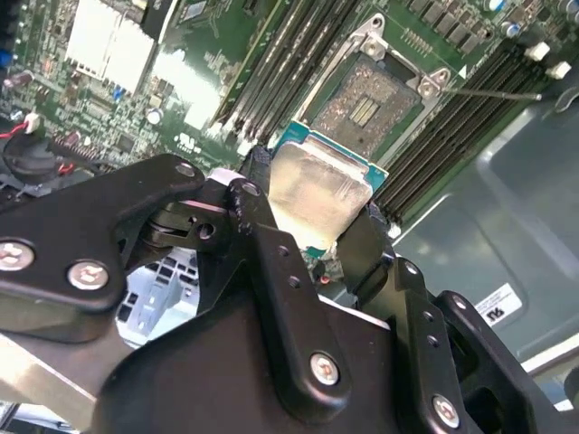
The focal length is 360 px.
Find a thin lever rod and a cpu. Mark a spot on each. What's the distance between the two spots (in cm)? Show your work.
Thin lever rod: pixel (493, 93), depth: about 23.5 cm
Cpu: pixel (317, 194), depth: about 14.4 cm
Difference in the image plane: about 14.4 cm
Depth difference = 23.5 - 14.4 = 9.1 cm
Straight-line distance = sqrt(difference in the image plane^2 + depth difference^2) = sqrt(14.4^2 + 9.1^2) = 17.0 cm
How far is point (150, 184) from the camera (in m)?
0.091
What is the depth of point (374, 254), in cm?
12.9
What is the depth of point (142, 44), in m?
0.215
